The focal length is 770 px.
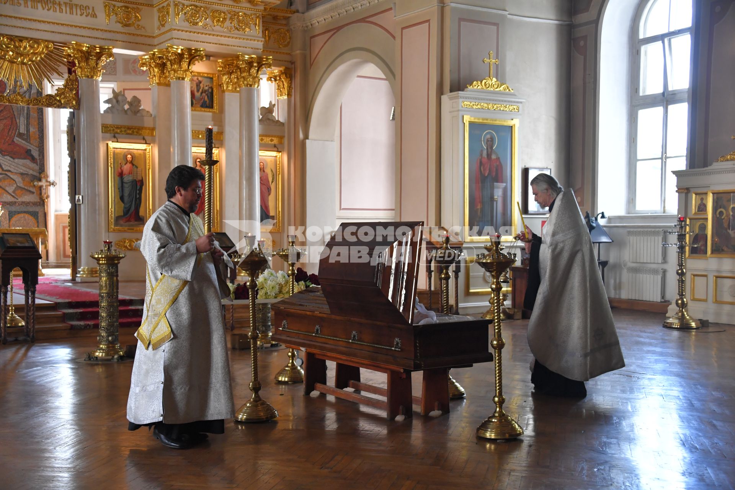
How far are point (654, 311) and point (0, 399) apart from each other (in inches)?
354

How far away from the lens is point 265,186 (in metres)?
14.5

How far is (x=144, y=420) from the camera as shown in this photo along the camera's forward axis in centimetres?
454

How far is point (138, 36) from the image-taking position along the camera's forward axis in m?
12.8

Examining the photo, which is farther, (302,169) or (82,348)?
(302,169)

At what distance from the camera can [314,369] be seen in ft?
20.1

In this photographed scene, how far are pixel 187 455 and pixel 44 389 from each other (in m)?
2.40

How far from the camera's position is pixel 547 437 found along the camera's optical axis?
4816mm

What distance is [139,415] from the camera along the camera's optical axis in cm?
455

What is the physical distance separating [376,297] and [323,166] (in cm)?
975

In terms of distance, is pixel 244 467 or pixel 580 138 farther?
pixel 580 138

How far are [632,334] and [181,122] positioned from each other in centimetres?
777

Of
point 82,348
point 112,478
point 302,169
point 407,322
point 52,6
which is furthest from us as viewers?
point 302,169

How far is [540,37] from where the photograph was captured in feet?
39.9

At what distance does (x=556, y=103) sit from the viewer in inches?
488

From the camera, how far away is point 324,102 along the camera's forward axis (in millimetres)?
14219

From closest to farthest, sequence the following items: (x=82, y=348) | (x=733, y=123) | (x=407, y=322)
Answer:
(x=407, y=322)
(x=82, y=348)
(x=733, y=123)

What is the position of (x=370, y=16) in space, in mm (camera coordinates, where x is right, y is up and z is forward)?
(53, 3711, 12570)

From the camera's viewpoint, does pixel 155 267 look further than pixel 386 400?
No

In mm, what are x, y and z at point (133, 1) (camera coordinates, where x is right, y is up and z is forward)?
(-3821, 3965, 12625)

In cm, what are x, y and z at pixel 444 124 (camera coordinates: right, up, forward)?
(109, 171, 1100)

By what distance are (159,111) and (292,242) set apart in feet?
24.9

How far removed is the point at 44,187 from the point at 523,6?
425 inches
